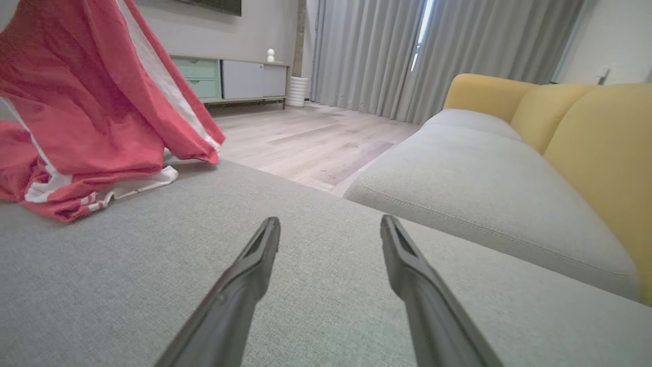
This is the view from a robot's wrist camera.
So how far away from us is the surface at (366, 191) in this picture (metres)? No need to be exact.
About 0.5 m
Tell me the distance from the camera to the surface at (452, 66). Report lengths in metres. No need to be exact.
About 3.0 m
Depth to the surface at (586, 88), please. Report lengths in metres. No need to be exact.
About 1.1 m
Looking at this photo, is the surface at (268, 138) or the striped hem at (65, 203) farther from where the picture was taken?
The surface at (268, 138)
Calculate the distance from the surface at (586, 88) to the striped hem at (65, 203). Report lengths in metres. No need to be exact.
About 1.8 m
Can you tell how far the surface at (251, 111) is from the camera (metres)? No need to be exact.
About 2.7 m
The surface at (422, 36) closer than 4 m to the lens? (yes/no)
Yes
